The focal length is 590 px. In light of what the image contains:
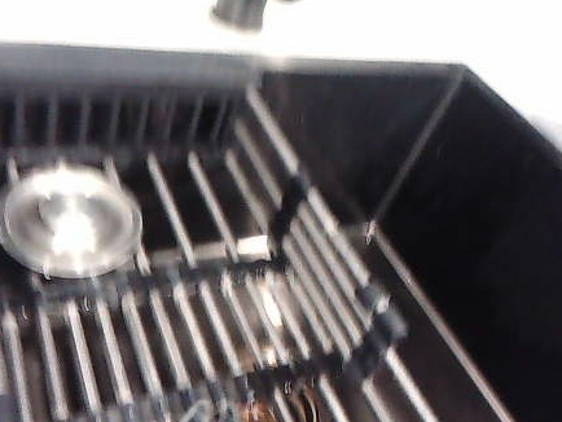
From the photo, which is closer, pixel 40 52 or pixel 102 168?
pixel 40 52

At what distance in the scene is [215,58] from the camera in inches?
16.92

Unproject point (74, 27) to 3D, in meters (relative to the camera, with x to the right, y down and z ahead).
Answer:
(-0.147, -0.131, 0.414)

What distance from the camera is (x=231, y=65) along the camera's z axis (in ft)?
1.414

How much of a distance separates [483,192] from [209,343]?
1.047 feet

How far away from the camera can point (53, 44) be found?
0.379 m

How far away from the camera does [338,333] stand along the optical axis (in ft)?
1.166

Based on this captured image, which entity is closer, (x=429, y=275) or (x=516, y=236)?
(x=516, y=236)

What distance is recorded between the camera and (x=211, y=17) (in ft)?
1.597

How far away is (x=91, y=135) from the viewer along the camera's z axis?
406mm

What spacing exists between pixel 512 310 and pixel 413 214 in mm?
140

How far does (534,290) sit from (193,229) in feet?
0.993

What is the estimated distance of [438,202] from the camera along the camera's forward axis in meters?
0.596

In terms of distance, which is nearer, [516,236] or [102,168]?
[102,168]

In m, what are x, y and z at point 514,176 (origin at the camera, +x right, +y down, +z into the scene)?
(0.207, -0.031, 0.524)

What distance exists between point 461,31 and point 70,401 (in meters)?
0.539

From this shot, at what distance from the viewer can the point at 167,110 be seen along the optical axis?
16.34 inches

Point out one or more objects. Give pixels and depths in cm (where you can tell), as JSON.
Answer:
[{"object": "round metal strainer", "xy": [66, 220], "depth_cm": 35.2}, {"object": "sink", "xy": [519, 269], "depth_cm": 52.8}, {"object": "wire rack", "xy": [197, 322]}]
